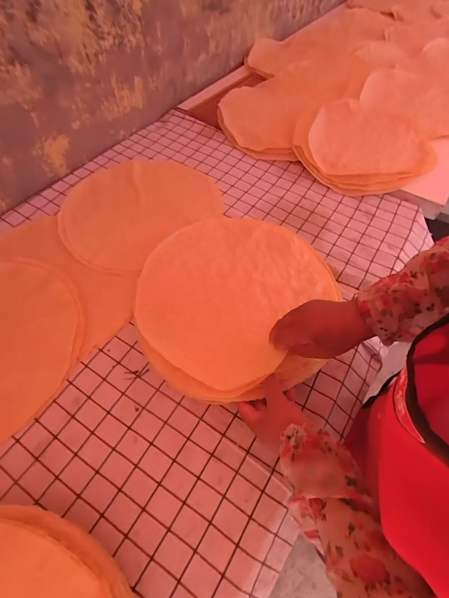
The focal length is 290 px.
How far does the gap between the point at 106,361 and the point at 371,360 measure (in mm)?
467

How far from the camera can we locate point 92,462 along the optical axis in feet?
1.39

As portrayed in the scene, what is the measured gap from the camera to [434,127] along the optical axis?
33.52 inches

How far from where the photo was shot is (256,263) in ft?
1.90

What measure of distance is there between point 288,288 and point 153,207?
38.4 centimetres

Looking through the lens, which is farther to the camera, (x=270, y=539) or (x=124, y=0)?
(x=124, y=0)

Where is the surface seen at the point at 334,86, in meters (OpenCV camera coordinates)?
(0.391, -0.756, 1.046)

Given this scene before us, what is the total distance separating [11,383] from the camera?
1.555ft

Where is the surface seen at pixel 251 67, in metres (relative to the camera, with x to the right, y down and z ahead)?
(0.101, -0.856, 1.090)

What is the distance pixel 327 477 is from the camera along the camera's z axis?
0.30m

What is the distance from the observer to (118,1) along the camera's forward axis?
0.73 m

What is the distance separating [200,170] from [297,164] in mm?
262

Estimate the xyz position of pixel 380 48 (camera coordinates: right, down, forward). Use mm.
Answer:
(582, -935, 1098)

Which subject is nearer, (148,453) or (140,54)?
(148,453)

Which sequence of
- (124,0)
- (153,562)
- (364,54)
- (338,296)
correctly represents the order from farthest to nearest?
1. (364,54)
2. (124,0)
3. (338,296)
4. (153,562)

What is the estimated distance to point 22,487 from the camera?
15.95 inches

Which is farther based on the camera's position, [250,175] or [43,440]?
[250,175]

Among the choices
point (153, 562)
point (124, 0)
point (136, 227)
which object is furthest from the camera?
point (124, 0)

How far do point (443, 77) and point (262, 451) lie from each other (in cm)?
137.2

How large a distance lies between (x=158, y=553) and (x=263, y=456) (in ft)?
0.58

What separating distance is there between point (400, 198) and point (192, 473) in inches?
29.10

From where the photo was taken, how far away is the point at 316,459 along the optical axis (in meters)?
0.32

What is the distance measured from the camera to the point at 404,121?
868mm
